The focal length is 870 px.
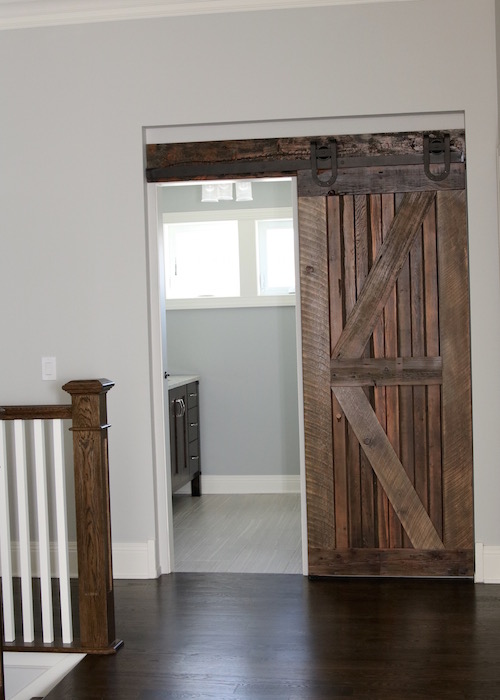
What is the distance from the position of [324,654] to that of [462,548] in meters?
1.24

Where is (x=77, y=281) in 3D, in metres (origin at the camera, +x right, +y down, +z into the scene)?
(-0.90, -0.36, 4.53)

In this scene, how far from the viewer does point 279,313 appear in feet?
22.0

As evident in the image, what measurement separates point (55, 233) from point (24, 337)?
573mm

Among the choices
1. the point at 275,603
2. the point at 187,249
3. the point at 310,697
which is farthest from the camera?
the point at 187,249

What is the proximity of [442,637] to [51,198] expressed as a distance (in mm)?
2860

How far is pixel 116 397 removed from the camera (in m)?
4.51

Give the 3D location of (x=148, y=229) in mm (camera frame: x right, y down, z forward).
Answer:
(-529, -628, 4527)

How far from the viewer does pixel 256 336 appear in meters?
6.72

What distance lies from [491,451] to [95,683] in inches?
85.0

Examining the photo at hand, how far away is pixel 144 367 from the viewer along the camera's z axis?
4473 mm

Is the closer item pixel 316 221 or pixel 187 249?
pixel 316 221

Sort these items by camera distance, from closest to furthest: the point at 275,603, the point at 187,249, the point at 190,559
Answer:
1. the point at 275,603
2. the point at 190,559
3. the point at 187,249

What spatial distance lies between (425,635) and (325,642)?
0.41m

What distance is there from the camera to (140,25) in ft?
14.5

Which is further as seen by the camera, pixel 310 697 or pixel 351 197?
pixel 351 197

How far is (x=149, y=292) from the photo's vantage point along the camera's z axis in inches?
177

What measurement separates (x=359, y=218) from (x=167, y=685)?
2.39 m

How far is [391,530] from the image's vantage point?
14.3 ft

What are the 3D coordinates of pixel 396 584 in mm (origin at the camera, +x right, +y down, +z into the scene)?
(716, 1146, 4246)

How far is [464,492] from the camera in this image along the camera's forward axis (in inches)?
169

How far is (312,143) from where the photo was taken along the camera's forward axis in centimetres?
437
